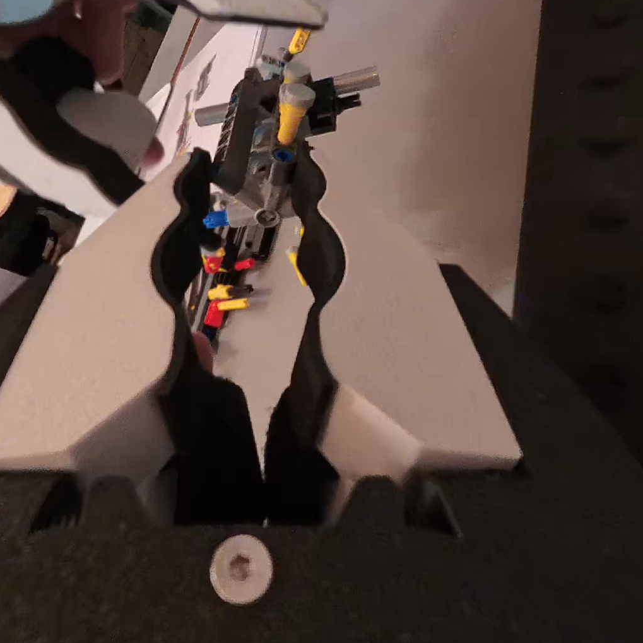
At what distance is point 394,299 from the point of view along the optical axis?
9.1 centimetres

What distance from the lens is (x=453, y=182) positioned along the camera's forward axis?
20.0cm

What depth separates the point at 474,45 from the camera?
0.695 feet

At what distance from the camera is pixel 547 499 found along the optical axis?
7.0 centimetres

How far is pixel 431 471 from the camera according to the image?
7.1cm

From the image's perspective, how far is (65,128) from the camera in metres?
0.148

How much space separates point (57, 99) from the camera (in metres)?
0.153

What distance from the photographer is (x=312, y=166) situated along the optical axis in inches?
4.79

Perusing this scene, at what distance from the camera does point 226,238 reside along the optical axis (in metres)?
0.312
